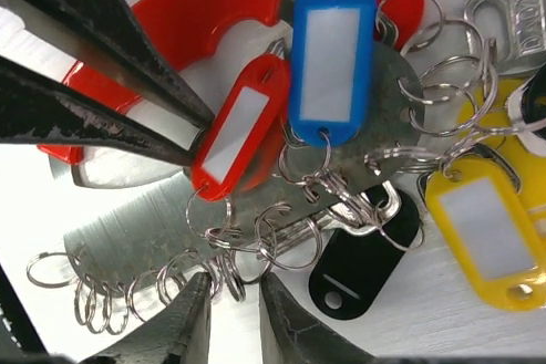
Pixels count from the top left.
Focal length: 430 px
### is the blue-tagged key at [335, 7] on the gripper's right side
yes

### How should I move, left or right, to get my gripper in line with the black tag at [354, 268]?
right

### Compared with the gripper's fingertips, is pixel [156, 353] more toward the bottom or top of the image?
bottom

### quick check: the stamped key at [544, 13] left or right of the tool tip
right

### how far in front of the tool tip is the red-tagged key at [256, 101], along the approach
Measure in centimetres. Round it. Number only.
3

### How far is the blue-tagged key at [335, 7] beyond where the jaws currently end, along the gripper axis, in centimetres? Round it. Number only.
3

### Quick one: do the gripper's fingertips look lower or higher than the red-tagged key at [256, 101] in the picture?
lower

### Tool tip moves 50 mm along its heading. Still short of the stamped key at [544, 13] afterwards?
no

